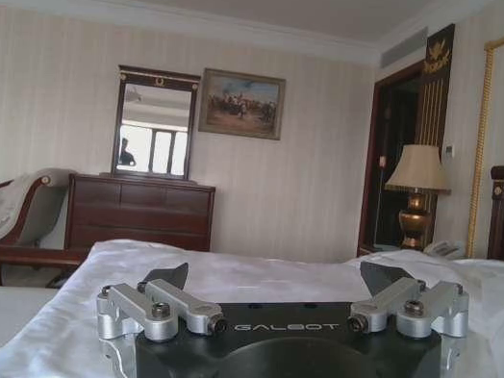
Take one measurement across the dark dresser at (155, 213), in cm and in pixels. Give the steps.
Actual span ≈ 113.0 cm
Opposite edges: (68, 211), (211, 215)
Span in the image = sqrt((211 - 68)^2 + (215 - 211)^2) = 143 px
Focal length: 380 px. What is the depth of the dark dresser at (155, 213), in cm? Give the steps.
Depth = focal length * actual span / span in the image = 380 * 113.0 / 143 = 300.3 cm
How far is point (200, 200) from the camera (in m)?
3.174
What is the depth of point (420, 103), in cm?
305.0
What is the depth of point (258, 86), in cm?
370.9
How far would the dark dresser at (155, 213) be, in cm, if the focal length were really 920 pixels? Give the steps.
Depth = focal length * actual span / span in the image = 920 * 113.0 / 143 = 727.0 cm
